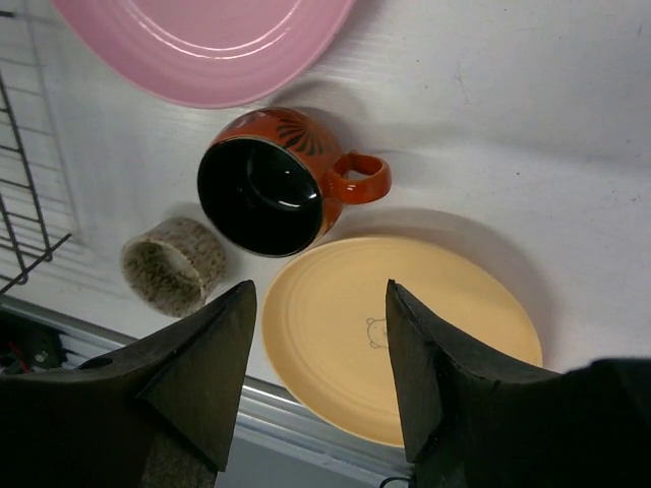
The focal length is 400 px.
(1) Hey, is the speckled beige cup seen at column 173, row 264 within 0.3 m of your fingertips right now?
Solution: yep
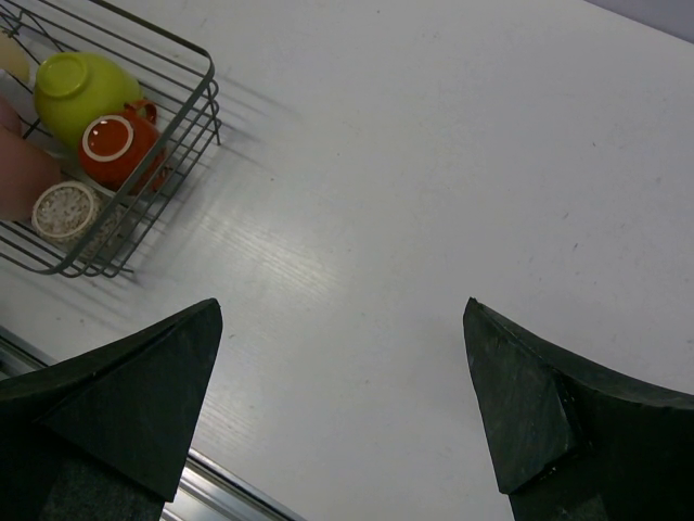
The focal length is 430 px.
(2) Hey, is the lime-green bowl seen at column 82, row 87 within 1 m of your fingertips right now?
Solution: yep
